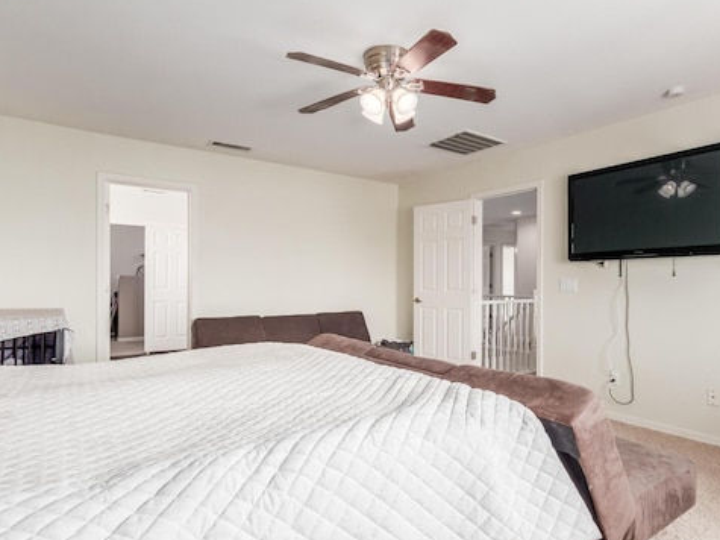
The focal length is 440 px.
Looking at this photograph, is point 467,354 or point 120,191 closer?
point 467,354

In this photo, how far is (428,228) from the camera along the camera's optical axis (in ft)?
16.5

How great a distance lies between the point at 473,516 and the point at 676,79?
2949 millimetres

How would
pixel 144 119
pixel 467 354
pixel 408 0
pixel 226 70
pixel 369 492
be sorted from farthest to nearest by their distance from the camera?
pixel 467 354 → pixel 144 119 → pixel 226 70 → pixel 408 0 → pixel 369 492

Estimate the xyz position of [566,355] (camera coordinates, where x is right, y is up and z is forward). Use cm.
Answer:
(183, -76, 373)

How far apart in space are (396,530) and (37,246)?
391 centimetres

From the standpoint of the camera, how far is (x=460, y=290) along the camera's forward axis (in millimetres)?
4616

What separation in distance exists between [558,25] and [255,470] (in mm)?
2334

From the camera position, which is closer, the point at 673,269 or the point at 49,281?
the point at 673,269

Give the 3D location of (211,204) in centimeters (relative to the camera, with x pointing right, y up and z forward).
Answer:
(-142, 63, 443)

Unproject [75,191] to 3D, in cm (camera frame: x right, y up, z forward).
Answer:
(-232, 64, 387)

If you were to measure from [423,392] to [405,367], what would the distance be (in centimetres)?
39

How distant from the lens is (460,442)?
104 cm

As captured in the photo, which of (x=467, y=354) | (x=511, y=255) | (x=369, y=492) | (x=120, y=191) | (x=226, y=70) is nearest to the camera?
(x=369, y=492)

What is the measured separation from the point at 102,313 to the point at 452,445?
3.75 metres

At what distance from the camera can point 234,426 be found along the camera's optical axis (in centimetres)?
105

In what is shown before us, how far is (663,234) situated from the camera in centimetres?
296

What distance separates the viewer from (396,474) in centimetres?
96

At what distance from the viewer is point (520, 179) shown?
4138mm

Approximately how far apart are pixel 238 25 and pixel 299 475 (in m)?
2.17

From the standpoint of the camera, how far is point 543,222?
3.92 m

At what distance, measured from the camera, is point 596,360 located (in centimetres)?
351

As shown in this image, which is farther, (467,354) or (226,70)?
(467,354)
